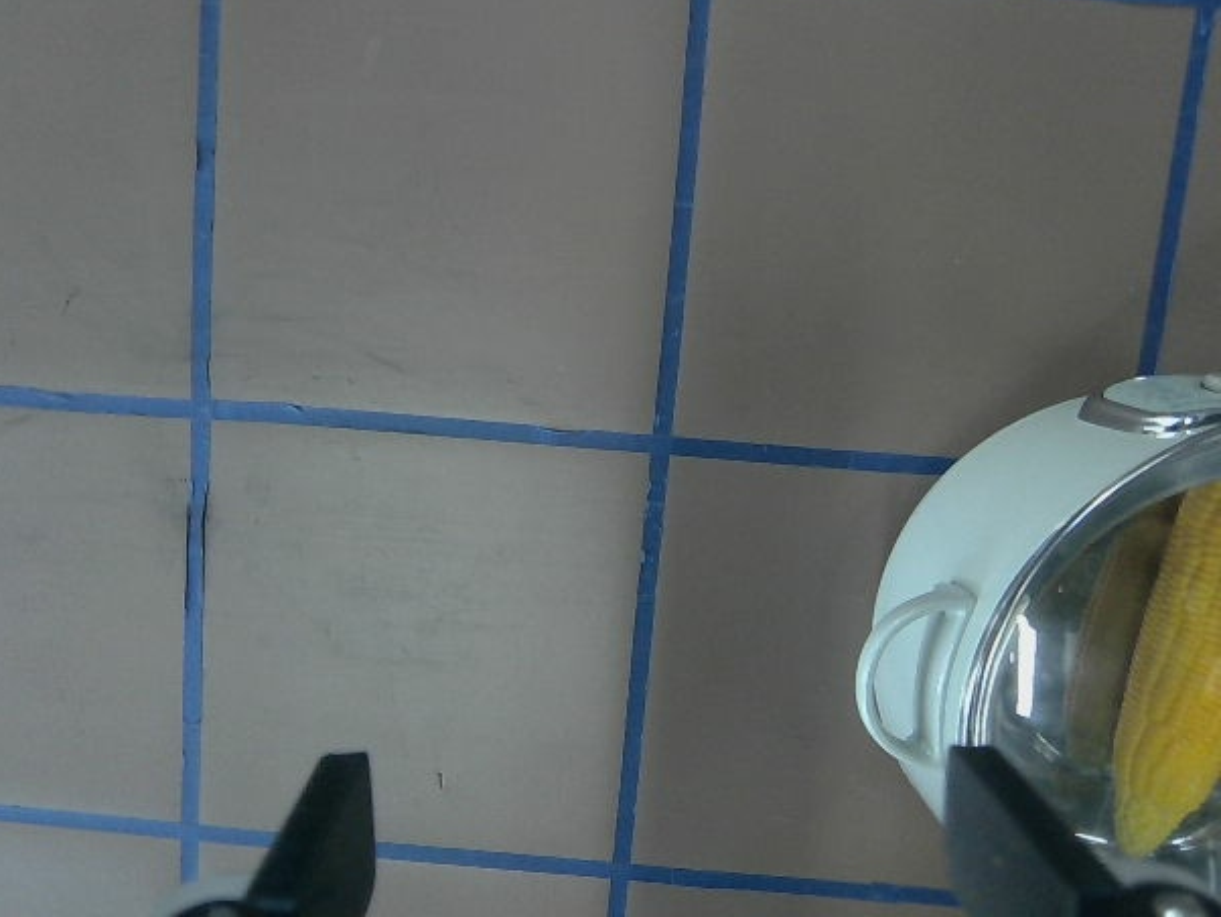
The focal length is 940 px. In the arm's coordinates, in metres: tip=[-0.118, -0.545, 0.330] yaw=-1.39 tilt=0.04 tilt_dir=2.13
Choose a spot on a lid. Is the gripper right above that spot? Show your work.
Lid: pixel (1096, 668)
Spot straight below the gripper: (624, 467)
Gap right in the picture ≈ 0.232 m
Gap up in the picture ≈ -0.095 m
Picture right, in the arm's axes = (cos(yaw), sin(yaw)) = (cos(-1.39), sin(-1.39)) = (0.180, -0.984)
Picture up, in the arm's axes = (-sin(yaw), cos(yaw)) = (0.984, 0.180)
Move = gap right * picture right + gap up * picture up = 0.232 * (0.180, -0.984) + (-0.095) * (0.984, 0.180) = (-0.052, -0.245) m
Target = tip + move = (-0.118, -0.545) + (-0.052, -0.245) = (-0.170, -0.790) m
Distance to move = sqrt((-0.052)^2 + (-0.245)^2) = 0.250 m
Lined up (within 0.02 m)? 0.250 >= 0.02, so no
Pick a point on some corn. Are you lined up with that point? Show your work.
Corn: pixel (1169, 723)
Spot straight below the gripper: (624, 467)
Gap right in the picture ≈ 0.236 m
Gap up in the picture ≈ -0.099 m
Picture right, in the arm's axes = (cos(yaw), sin(yaw)) = (cos(-1.39), sin(-1.39)) = (0.180, -0.984)
Picture up, in the arm's axes = (-sin(yaw), cos(yaw)) = (0.984, 0.180)
Move = gap right * picture right + gap up * picture up = 0.236 * (0.180, -0.984) + (-0.099) * (0.984, 0.180) = (-0.055, -0.250) m
Target = tip + move = (-0.118, -0.545) + (-0.055, -0.250) = (-0.173, -0.795) m
Distance to move = sqrt((-0.055)^2 + (-0.250)^2) = 0.256 m
Lined up (within 0.02 m)? 0.256 >= 0.02, so no
